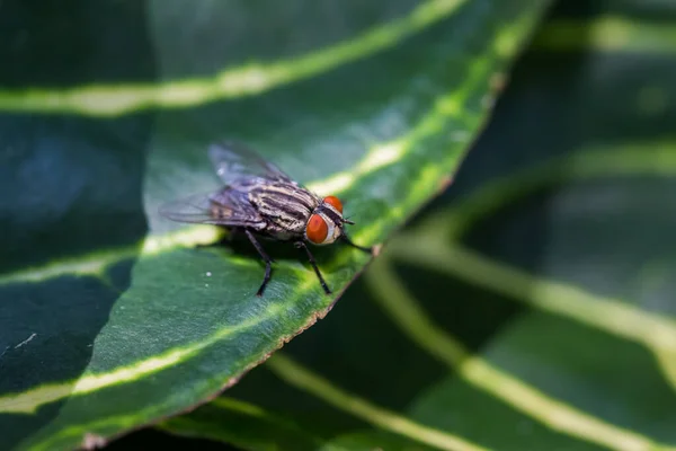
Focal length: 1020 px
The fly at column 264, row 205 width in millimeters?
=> It measures about 7 mm.
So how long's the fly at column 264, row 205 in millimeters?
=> It's 12 mm long.
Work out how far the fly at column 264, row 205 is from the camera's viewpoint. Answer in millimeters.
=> The fly at column 264, row 205 sits about 59 mm away.
